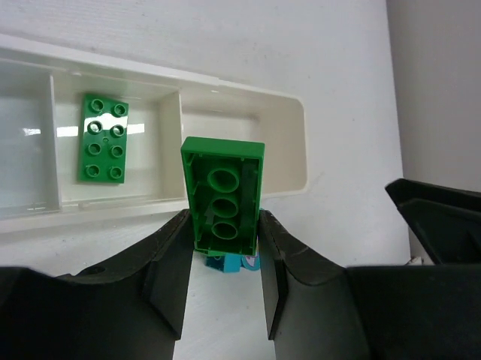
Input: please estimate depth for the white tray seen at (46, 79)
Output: 17.8 cm
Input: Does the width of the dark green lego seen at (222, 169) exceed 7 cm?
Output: no
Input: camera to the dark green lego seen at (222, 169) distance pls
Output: 11.5 cm
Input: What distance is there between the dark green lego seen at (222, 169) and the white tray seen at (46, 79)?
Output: 14.1 cm
